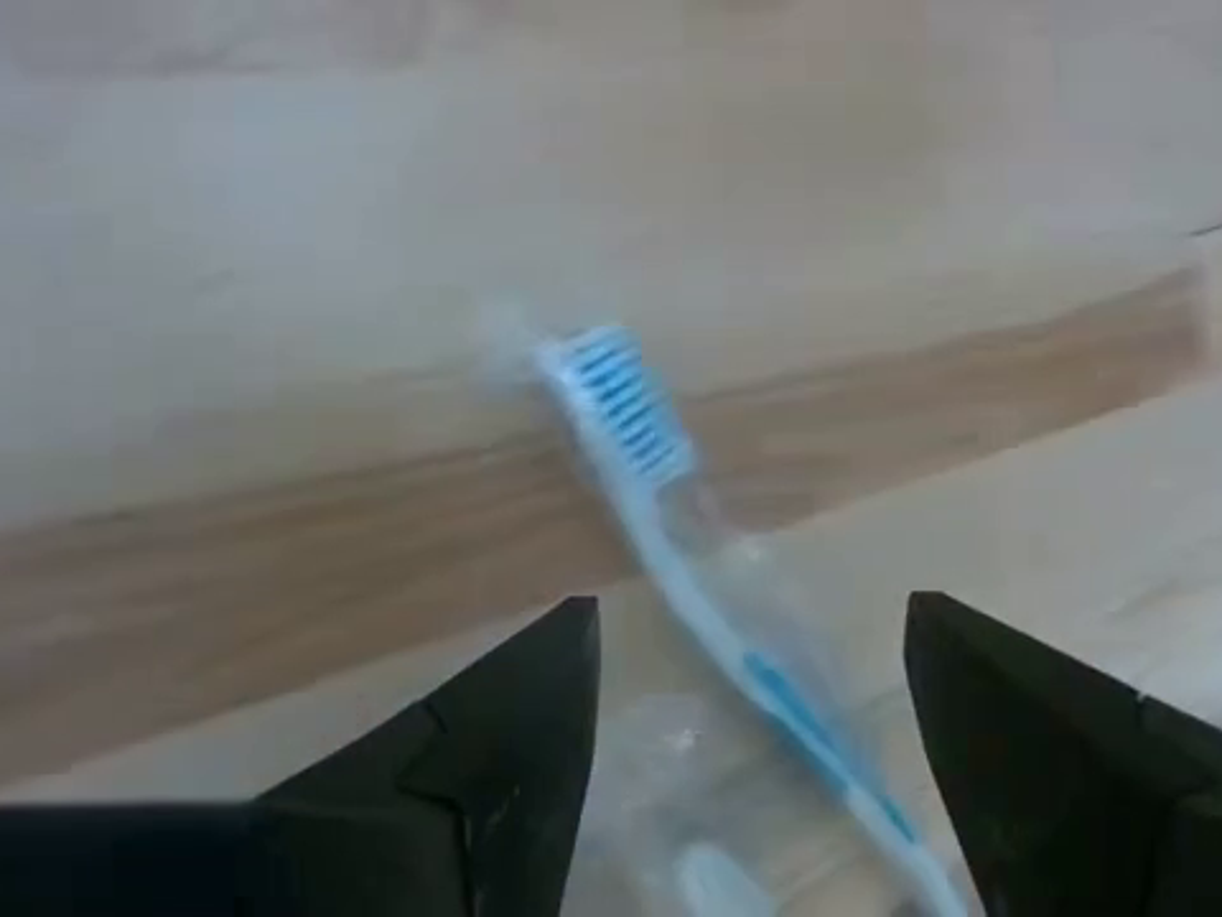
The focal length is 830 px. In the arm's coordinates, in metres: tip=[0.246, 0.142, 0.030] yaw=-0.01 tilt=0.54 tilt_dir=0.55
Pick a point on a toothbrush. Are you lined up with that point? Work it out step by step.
Toothbrush: at (612, 398)
Going straight down, the gripper lands at: (647, 563)
Error right in the image ≈ -0.008 m
Error up in the image ≈ 0.028 m
Image right, in the arm's axes = (cos(yaw), sin(yaw)) = (cos(-0.01), sin(-0.01)) = (1.000, -0.010)
Image up, in the arm's axes = (-sin(yaw), cos(yaw)) = (0.010, 1.000)
Move = error right * image right + error up * image up = -0.008 * (1.000, -0.010) + 0.028 * (0.010, 1.000) = (-0.008, 0.028) m
New position = tip + move = (0.246, 0.142) + (-0.008, 0.028) = (0.238, 0.170) m
Distance to move = sqrt((-0.008)^2 + 0.028^2) = 0.029 m
Lined up (within 0.02 m)? 0.029 >= 0.02, so no
